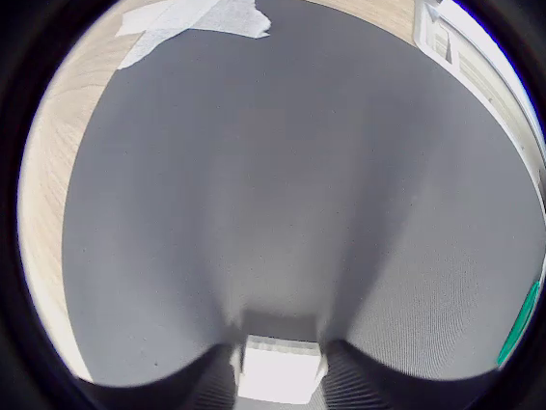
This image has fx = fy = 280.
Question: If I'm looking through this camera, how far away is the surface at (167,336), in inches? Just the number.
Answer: 3.1

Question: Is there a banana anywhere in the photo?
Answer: No, there isn't.

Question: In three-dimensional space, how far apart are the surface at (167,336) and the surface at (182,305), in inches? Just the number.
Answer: 0.7

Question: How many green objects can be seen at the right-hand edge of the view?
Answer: There is one green object at the right-hand edge.

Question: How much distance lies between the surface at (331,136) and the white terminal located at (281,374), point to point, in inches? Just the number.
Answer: 2.7

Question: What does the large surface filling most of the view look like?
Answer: It is a smooth, plain grey surface, with light wood showing beyond its edges.

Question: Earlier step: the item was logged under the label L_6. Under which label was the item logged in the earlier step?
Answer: The item was logged under the label L_6.

